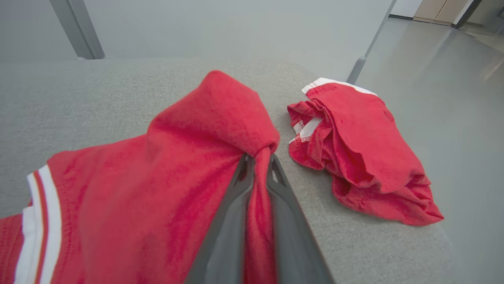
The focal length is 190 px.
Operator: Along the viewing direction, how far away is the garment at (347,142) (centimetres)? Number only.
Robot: 18.7
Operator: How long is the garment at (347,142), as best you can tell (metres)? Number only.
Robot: 0.188
